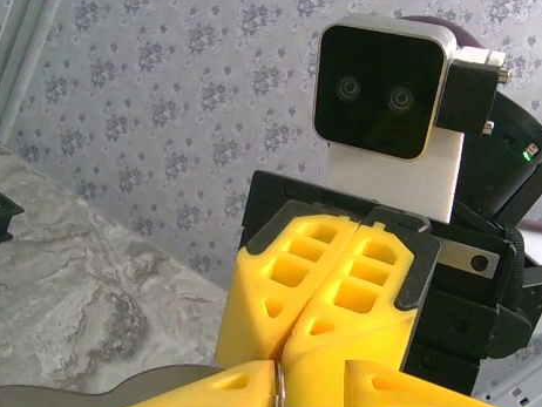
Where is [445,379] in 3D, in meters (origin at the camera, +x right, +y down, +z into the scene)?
(0.063, 0.064, 0.161)

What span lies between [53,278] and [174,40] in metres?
0.392

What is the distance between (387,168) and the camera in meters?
0.168

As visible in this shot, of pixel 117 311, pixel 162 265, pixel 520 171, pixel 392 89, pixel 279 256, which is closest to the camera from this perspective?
pixel 279 256

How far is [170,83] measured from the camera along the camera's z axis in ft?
2.413

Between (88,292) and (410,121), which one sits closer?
(410,121)

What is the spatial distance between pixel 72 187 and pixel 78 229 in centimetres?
19.5

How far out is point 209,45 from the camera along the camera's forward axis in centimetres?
70.7

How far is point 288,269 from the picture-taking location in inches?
4.95

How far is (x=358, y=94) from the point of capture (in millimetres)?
158

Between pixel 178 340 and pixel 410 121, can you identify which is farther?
pixel 178 340

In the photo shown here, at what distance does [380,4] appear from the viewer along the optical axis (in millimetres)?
640

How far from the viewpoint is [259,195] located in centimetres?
17.8

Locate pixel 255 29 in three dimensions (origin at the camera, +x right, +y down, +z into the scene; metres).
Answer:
(-0.022, -0.256, 0.687)

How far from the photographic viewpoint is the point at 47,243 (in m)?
0.591

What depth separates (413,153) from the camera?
6.23 inches

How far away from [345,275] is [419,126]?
0.063 metres

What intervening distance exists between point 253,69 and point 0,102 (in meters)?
0.426

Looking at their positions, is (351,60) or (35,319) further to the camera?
(35,319)

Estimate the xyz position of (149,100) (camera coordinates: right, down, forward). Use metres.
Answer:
(-0.192, -0.164, 0.749)

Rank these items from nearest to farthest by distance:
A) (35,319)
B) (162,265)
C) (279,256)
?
(279,256) < (35,319) < (162,265)

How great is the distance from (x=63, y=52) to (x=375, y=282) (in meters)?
0.774

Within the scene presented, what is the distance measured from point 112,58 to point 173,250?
325mm
